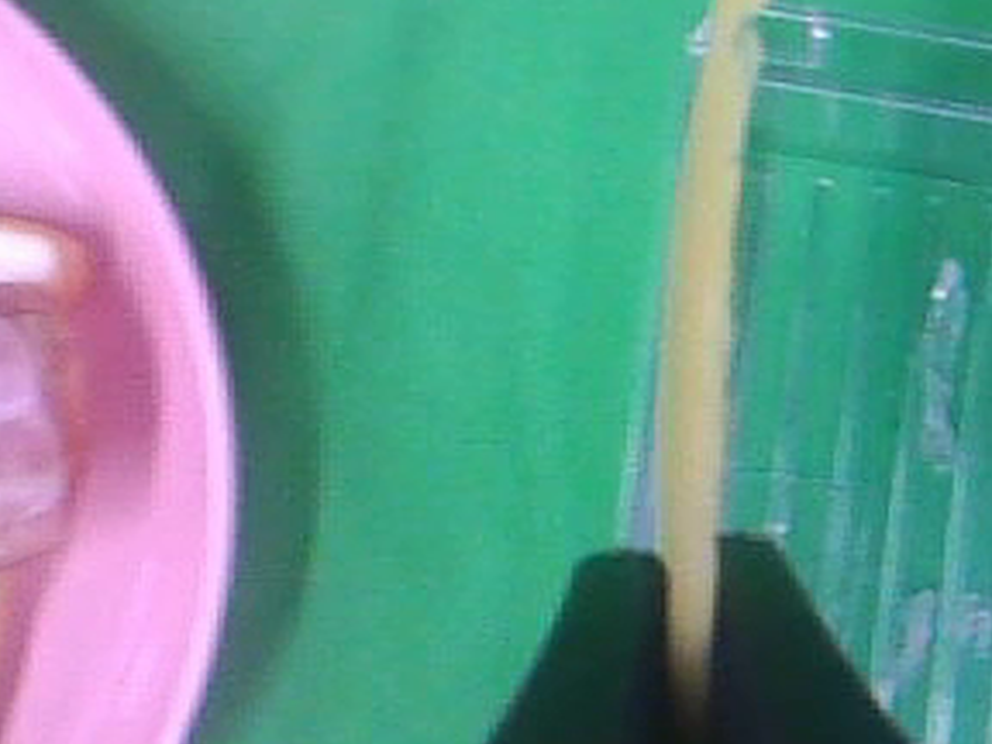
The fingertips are 20 cm off the tabletop.
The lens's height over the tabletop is 32 cm.
